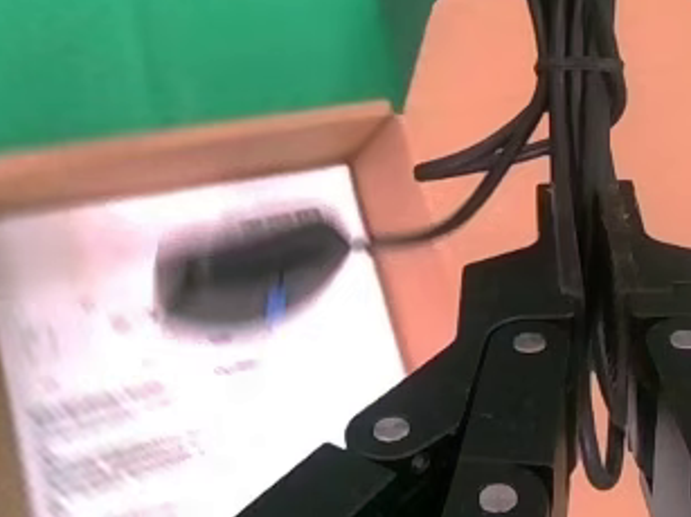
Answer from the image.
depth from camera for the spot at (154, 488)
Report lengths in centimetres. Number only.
36.1
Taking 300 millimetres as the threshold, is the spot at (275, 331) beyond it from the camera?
Yes
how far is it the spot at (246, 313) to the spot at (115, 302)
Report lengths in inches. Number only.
1.8
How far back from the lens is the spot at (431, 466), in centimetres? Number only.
10.2
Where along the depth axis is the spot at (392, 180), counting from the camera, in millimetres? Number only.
396
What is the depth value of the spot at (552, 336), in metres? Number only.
0.116
